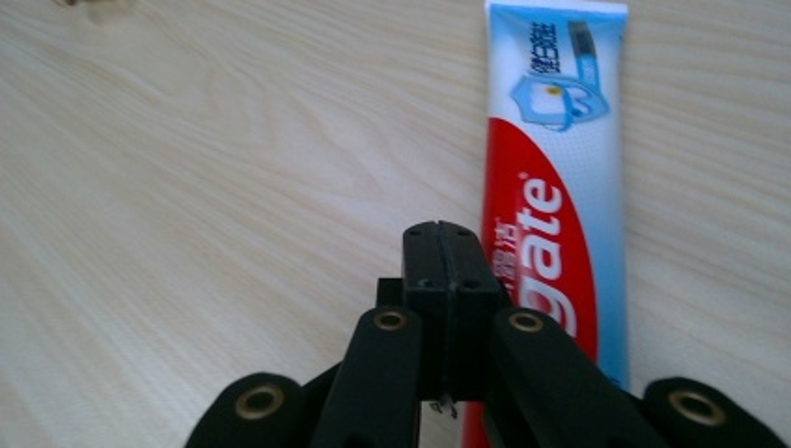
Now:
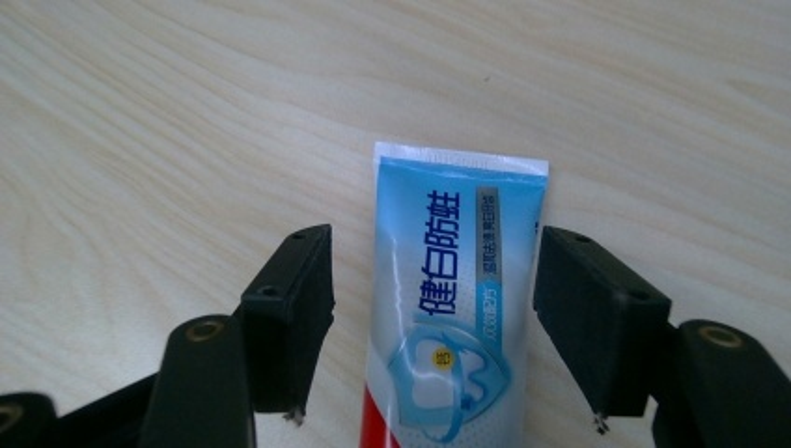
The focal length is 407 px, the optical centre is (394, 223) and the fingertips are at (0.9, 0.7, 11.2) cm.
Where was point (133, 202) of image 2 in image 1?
[290, 57]
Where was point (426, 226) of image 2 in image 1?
[530, 35]
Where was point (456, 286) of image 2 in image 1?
[559, 62]
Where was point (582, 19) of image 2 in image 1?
out of view
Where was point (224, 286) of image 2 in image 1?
[364, 105]
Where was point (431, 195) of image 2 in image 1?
[532, 24]
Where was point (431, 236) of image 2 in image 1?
[535, 40]
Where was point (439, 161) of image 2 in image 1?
[538, 6]
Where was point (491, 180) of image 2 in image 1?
[580, 16]
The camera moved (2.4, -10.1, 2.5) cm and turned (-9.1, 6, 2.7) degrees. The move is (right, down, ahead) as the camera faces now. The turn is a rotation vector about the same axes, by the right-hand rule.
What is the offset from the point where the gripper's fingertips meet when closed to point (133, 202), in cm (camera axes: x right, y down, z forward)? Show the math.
In image 1: (290, 57)
Lens distortion: small
With the camera's turn undone = (290, 57) rotated by (9.1, -6, -2.7) degrees = (222, -25)
Disparity in y = -25 - 202 = -227 px
Pixels from centre = -25 - 223 = -248 px
Depth = (focal length · move down - pixels from centre · move ahead) / disparity = (407 · (-10.1) - (-248) · 2.5) / (-227) = (-4110.7 - (-620)) / (-227) = -3490.7 / (-227) = 15.4 cm
Right of the camera = (x - centre x) · depth / focal length = (133 - 394) · 15.4 / 407 = -9.9 cm
Down from the camera = (y - centre y) · depth / focal length = (202 - 223) · 15.4 / 407 = -0.8 cm
From the fingertips = (right, down, depth) - fingertips = (-9.9, -0.8, 15.4) - (0.9, 0.7, 11.2) = (-10.8, -1.5, 4.2) cm
Between the fingers? no
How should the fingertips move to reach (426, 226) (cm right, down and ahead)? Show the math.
In image 1: (530, 35)
Lens distortion: small
With the camera's turn undone = (530, 35) rotated by (9.1, -6, -2.7) degrees = (483, -49)
Disparity in y = -49 - 226 = -275 px
Pixels from centre = -49 - 223 = -272 px
Depth = (focal length · move down - pixels from centre · move ahead) / disparity = (407 · (-10.1) - (-272) · 2.5) / (-275) = (-4110.7 - (-680)) / (-275) = -3430.7 / (-275) = 12.5 cm
Right of the camera = (x - centre x) · depth / focal length = (426 - 394) · 12.5 / 407 = 1.0 cm
Down from the camera = (y - centre y) · depth / focal length = (226 - 223) · 12.5 / 407 = 0.1 cm
From the fingertips = (right, down, depth) - fingertips = (1.0, 0.1, 12.5) - (0.9, 0.7, 11.2) = (0.1, -0.6, 1.3) cm
Between the fingers? maybe
